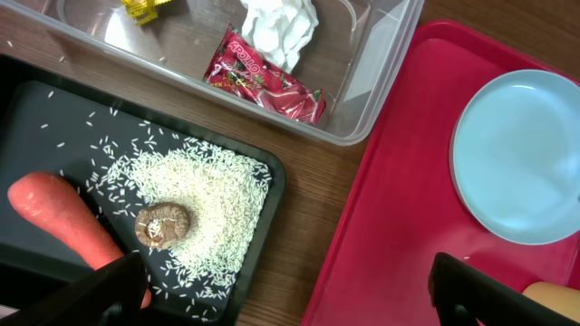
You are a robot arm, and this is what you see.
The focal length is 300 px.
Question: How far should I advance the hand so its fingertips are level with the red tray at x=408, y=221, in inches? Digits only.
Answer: 7.2

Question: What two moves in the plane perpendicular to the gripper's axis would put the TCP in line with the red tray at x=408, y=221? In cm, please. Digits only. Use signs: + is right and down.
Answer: (12.6, 12.0)

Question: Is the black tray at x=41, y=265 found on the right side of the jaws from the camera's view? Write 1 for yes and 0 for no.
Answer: 0

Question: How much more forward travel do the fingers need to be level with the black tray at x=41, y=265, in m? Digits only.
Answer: 0.125

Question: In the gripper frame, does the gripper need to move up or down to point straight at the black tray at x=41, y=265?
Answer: down

